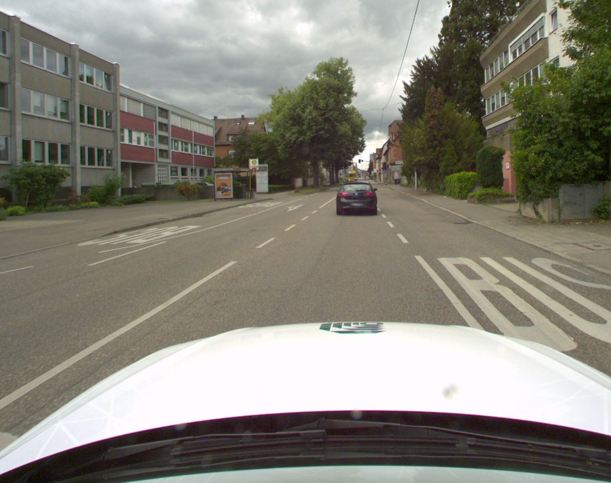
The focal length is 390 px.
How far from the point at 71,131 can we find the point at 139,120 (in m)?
10.5

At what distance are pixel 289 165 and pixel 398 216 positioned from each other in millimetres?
42047

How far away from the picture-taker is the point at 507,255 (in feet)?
23.3

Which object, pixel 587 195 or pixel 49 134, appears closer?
pixel 587 195

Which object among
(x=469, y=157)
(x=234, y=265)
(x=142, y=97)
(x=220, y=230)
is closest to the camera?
(x=234, y=265)

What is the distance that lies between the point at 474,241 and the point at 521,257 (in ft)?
6.43

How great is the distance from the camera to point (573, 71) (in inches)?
368

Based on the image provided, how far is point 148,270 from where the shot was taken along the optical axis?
24.0ft

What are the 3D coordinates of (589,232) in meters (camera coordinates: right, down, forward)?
(6.93, -0.18, 8.90)

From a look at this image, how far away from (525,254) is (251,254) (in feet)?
17.6

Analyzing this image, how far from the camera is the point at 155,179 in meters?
43.5

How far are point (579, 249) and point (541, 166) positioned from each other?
429 cm

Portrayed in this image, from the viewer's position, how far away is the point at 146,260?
28.0 ft

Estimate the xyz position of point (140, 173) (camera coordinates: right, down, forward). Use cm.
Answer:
(-1764, -746, 4364)

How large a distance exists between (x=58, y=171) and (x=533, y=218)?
89.7 ft

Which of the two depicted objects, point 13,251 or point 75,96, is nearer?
point 13,251

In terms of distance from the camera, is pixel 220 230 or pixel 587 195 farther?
pixel 220 230

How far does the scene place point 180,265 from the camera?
7.71 metres

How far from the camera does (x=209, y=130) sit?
186 ft

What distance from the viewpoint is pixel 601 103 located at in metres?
9.66

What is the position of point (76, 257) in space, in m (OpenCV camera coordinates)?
(-5.25, 0.28, 9.83)

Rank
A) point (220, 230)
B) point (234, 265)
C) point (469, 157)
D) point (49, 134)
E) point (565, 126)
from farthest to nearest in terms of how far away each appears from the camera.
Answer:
point (49, 134), point (469, 157), point (220, 230), point (565, 126), point (234, 265)

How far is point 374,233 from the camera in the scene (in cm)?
1060
